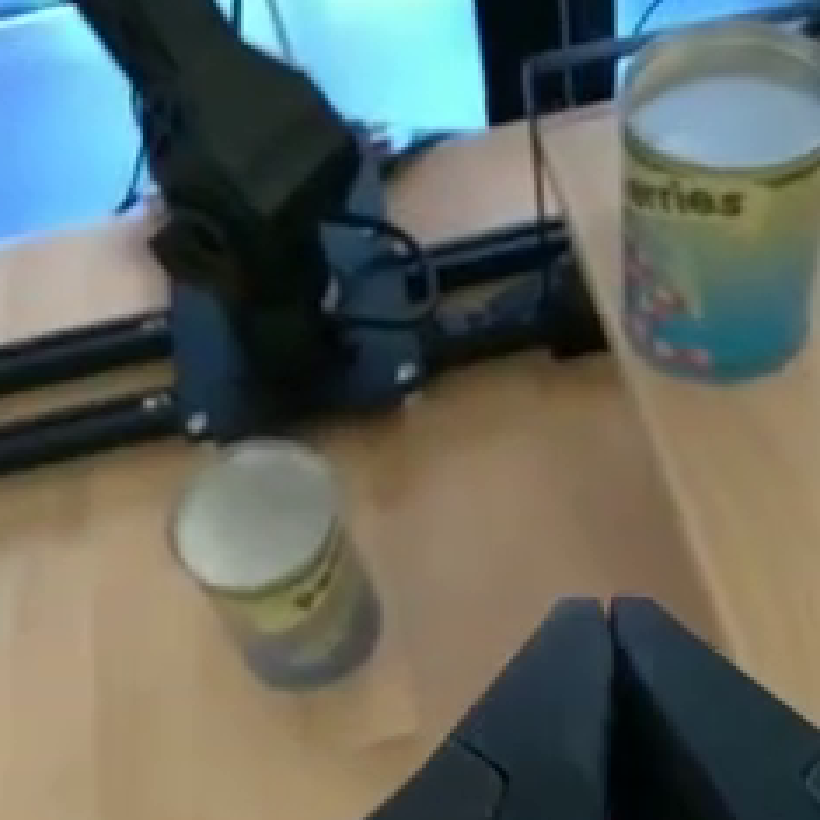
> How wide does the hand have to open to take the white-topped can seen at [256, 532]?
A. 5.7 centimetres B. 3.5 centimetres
A
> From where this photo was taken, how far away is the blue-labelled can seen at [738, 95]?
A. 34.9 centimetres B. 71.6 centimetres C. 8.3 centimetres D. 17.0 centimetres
A
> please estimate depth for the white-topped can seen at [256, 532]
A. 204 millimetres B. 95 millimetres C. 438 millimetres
C
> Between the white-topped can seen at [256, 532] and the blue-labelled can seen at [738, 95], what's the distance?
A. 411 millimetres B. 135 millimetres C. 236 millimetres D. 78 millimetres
C
